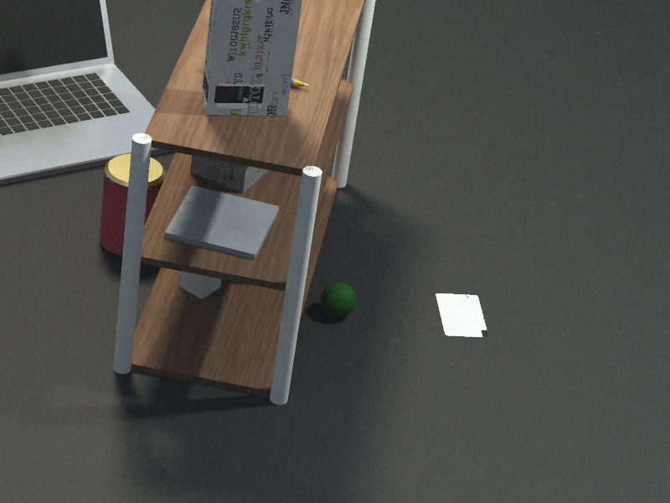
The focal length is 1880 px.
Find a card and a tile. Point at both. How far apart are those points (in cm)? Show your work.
Card: at (461, 315), depth: about 230.7 cm
Tile: at (222, 222), depth: about 211.0 cm
Offset in the image plane: about 30.3 cm
Depth offset = 230.7 - 211.0 = 19.7 cm
Straight-line distance = sqrt(offset in the image plane^2 + depth offset^2) = sqrt(30.3^2 + 19.7^2) = 36.1 cm
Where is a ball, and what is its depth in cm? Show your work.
Location: (338, 300)
Edge pixels: (338, 282), (338, 317)
Size in pixels = 317 - 282 = 35 px
Physical size: about 4.1 cm
Depth = focal length * physical size / size in pixels = 1880 * 4.1 / 35 = 220.2 cm
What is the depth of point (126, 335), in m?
2.099
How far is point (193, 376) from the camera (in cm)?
212.9
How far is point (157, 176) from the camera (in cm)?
227.2
